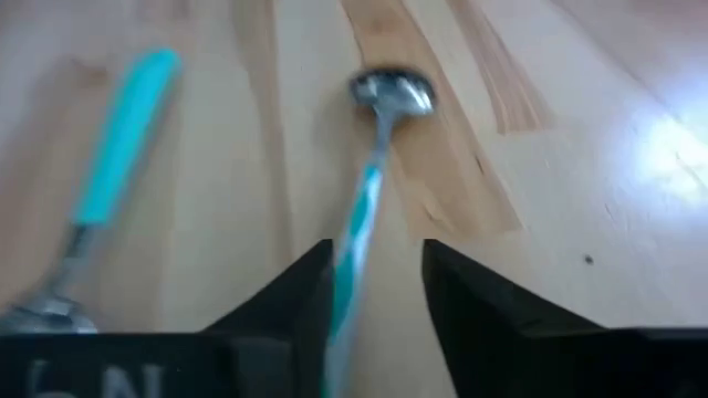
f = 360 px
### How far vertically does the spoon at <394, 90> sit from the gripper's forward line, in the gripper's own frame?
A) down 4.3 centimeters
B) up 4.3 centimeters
B

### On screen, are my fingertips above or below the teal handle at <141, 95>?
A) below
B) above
A

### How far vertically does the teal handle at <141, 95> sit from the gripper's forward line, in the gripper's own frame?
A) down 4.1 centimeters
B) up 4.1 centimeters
B

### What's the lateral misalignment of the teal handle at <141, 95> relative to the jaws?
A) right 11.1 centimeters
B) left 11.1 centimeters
B

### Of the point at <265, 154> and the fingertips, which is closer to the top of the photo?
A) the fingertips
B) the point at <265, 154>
B

